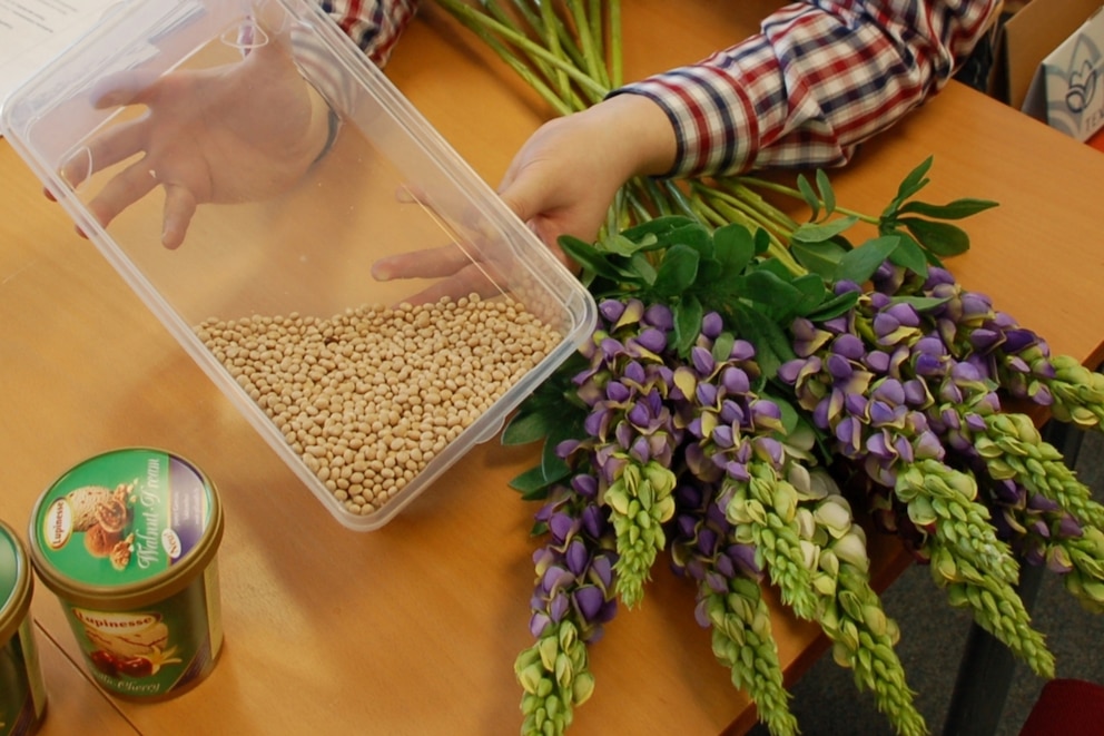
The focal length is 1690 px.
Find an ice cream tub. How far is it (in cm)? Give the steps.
Position in the image: (134, 568)
Edge pixels: (109, 452), (163, 697)
Apparent size = √((163 − 109)² + (697 − 452)²) = 251 px
Physical size ≈ 12.3 cm
Distance = focal length × physical size ÷ apparent size = 1690 × 12.3 ÷ 251 = 82.8 cm
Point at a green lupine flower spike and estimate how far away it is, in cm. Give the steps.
Position in the image: (731, 600)
Edge pixels: (684, 484), (782, 734)
Apparent size = √((782 − 684)² + (734 − 484)²) = 269 px
Physical size ≈ 13.9 cm
Distance = focal length × physical size ÷ apparent size = 1690 × 13.9 ÷ 269 = 87.3 cm
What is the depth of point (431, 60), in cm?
121.0
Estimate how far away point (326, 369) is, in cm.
96.9
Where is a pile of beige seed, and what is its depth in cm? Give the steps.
Position in the image: (380, 382)
Edge pixels: (253, 399), (560, 339)
Apparent size = √((560 − 253)² + (399 − 339)²) = 313 px
Physical size ≈ 17.8 cm
Distance = focal length × physical size ÷ apparent size = 1690 × 17.8 ÷ 313 = 96.1 cm
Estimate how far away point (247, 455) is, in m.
0.983
